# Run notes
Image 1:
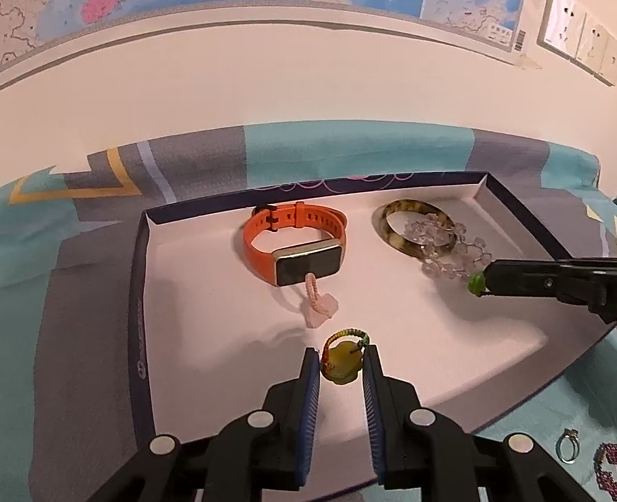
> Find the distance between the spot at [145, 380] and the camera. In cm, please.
12.5
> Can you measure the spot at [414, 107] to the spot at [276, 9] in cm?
17.1
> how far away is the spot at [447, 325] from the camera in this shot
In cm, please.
18.0
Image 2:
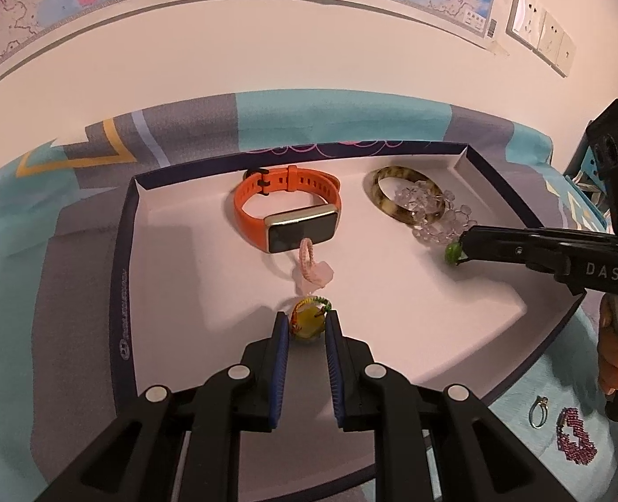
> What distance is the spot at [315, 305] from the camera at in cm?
12.7
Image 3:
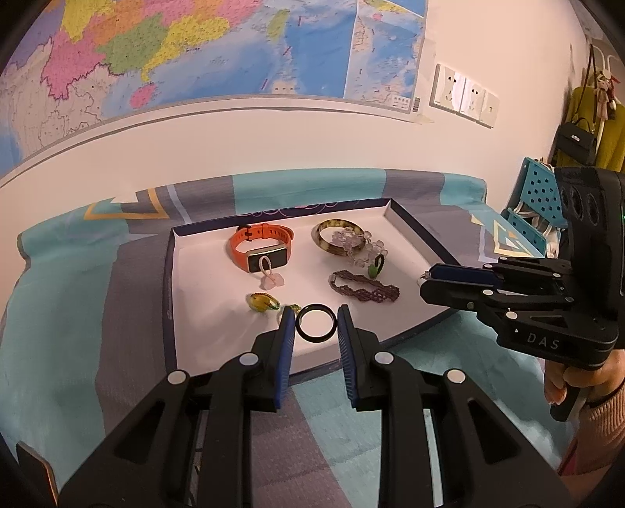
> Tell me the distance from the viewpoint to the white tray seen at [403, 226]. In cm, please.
31.8
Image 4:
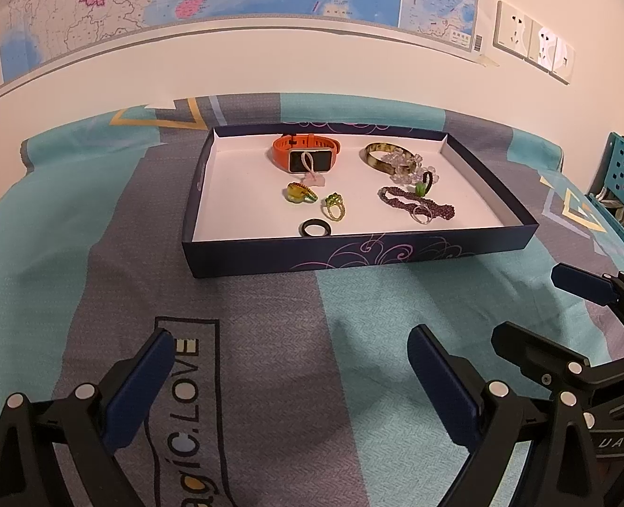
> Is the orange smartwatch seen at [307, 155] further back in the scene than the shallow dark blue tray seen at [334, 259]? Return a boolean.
True
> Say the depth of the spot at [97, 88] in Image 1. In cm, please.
20.4
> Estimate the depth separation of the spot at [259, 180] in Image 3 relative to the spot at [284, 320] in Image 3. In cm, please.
21.4
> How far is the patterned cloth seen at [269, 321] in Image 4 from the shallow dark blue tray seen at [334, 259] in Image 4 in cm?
5.8
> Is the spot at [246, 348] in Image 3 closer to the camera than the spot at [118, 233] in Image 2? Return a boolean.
False
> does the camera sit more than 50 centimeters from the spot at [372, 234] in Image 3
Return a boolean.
False
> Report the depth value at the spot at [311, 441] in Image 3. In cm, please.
12.9
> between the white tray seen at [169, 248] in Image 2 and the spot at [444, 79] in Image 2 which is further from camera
spot at [444, 79] in Image 2
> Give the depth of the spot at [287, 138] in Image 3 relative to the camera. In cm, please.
31.1
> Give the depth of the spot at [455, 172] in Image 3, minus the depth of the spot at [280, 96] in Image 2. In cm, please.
25.7
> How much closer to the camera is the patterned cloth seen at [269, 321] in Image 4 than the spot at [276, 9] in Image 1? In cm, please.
4.5
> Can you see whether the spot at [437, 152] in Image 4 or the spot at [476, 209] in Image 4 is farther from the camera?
spot at [437, 152] in Image 4
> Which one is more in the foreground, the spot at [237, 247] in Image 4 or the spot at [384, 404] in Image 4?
spot at [384, 404] in Image 4
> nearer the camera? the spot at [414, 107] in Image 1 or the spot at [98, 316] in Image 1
spot at [98, 316] in Image 1
